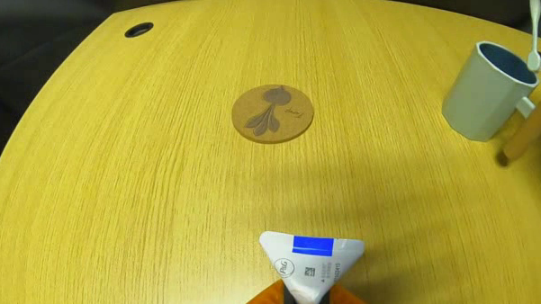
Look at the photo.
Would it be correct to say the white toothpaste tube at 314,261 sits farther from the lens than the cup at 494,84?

no

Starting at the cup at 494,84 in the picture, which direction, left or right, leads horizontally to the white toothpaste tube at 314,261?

left

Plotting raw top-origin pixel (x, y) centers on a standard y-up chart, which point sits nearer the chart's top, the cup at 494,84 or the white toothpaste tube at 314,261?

the white toothpaste tube

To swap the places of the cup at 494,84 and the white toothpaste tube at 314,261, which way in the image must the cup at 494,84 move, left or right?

left

